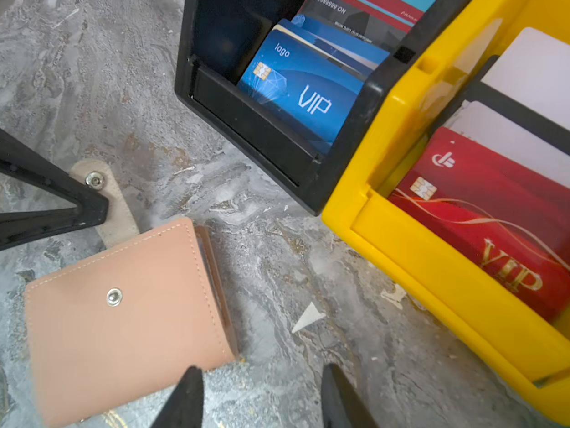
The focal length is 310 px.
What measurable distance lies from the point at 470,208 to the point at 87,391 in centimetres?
22.3

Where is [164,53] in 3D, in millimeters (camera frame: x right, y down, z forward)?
(-101, -124, 245)

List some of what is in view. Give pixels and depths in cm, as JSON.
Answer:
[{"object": "card holder", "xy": [122, 318], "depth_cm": 16.4}]

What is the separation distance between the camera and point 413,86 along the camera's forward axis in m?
0.120

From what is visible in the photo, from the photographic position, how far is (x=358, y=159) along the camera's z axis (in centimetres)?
13.6

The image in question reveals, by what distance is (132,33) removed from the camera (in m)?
0.257

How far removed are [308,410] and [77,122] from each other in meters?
0.252

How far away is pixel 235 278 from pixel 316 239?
0.054 m

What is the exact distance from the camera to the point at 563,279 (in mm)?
155

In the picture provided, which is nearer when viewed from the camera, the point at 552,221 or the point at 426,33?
the point at 426,33

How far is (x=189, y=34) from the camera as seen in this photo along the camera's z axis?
0.552 feet

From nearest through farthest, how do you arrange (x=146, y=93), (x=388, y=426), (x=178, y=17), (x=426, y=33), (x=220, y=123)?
1. (x=426, y=33)
2. (x=388, y=426)
3. (x=220, y=123)
4. (x=146, y=93)
5. (x=178, y=17)

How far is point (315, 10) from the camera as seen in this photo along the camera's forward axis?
0.210 m

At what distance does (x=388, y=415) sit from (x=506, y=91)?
0.173 meters

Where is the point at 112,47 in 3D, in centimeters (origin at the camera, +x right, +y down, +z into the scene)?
(-15.1, -13.5, 25.4)

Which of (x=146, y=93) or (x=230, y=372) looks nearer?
(x=230, y=372)

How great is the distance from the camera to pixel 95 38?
26.0cm

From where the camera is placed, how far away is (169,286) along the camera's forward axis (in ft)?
0.542
